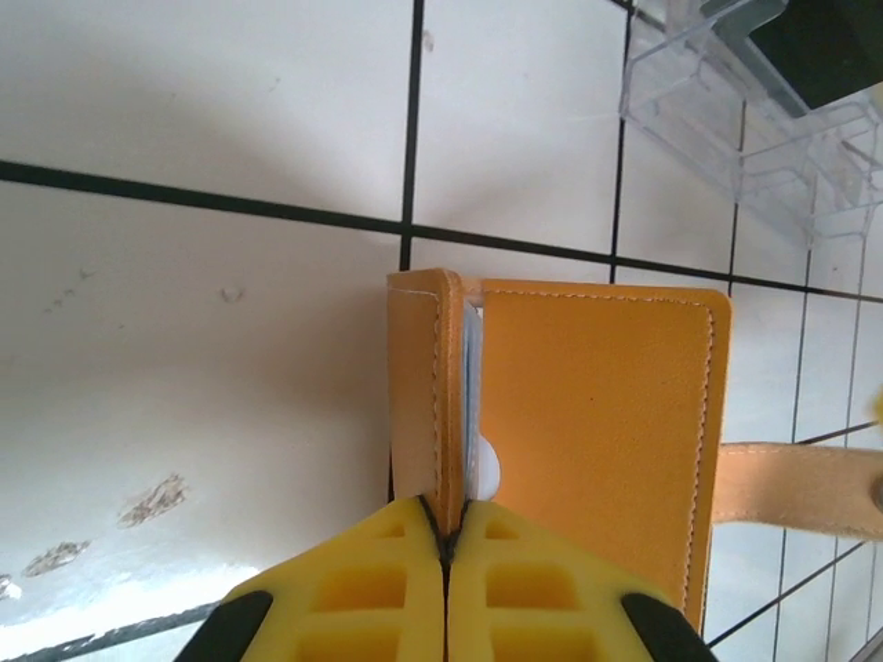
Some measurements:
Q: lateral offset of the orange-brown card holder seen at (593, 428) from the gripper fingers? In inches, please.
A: right by 1.3
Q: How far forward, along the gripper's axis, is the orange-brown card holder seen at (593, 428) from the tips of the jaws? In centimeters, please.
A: 3.2
